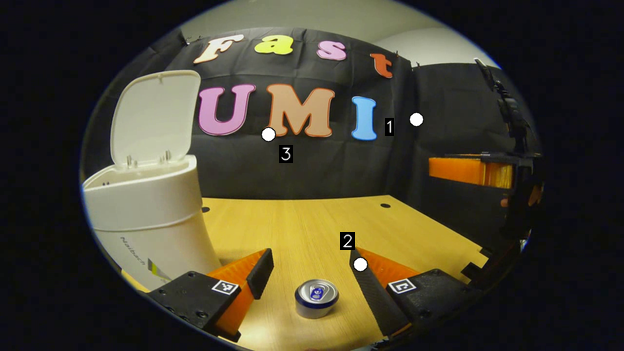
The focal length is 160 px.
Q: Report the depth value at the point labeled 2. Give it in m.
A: 0.107 metres
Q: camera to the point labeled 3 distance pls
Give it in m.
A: 0.712 metres
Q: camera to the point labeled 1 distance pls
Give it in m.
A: 0.757 metres
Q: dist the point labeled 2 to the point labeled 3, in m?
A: 0.730 metres
